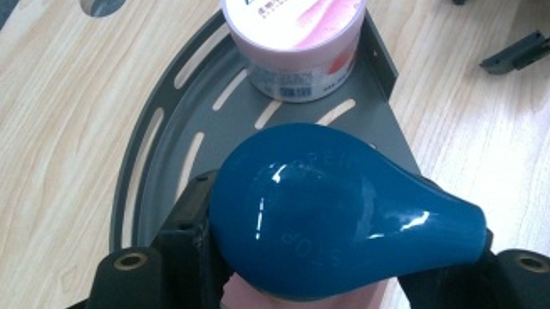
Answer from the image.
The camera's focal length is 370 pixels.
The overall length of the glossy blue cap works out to 1.9 inches.
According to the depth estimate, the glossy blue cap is 3.0 inches from the camera.
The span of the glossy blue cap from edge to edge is 1.4 inches.
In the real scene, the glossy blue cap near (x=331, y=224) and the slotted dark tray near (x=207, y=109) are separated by 9.6 inches, point to point.
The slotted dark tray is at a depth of 11.8 inches.
